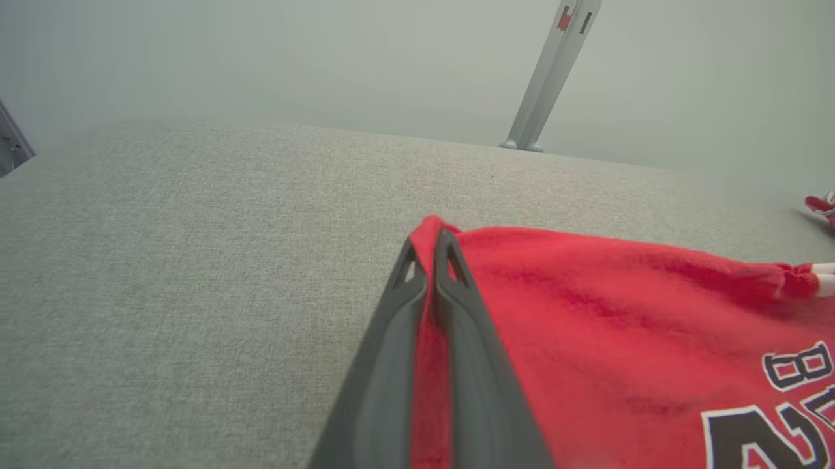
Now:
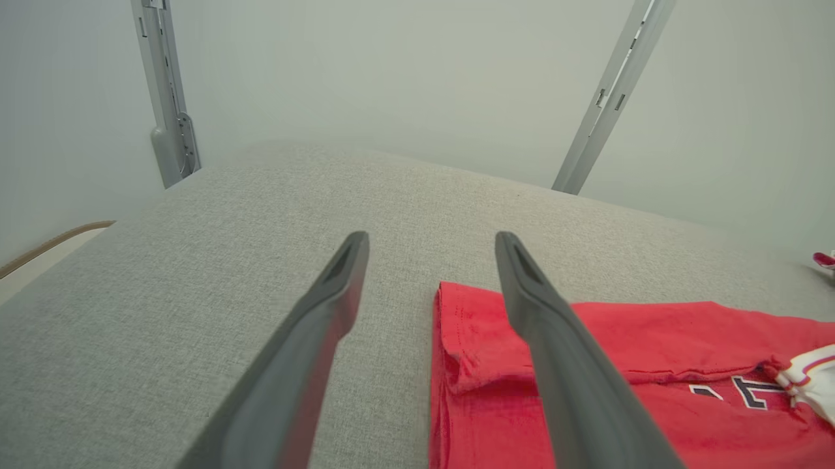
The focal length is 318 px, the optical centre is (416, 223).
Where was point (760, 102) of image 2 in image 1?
[733, 15]
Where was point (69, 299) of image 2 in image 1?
out of view
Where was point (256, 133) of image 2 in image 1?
[103, 104]
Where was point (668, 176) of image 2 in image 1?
[633, 108]
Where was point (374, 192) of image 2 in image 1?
[269, 217]
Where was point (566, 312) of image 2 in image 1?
on the gripper
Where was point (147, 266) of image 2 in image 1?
out of view
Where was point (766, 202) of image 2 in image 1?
[724, 128]
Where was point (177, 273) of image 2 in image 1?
out of view
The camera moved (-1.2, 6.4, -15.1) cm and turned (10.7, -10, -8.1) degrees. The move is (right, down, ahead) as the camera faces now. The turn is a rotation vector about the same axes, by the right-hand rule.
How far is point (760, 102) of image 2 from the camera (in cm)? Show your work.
Match in image 1: (733, 15)
Lens distortion: too large to triangulate
Depth ~ 64.9 cm
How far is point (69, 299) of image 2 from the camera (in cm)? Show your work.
Match in image 1: out of view, so can't triangulate
Depth ~ 21.1 cm
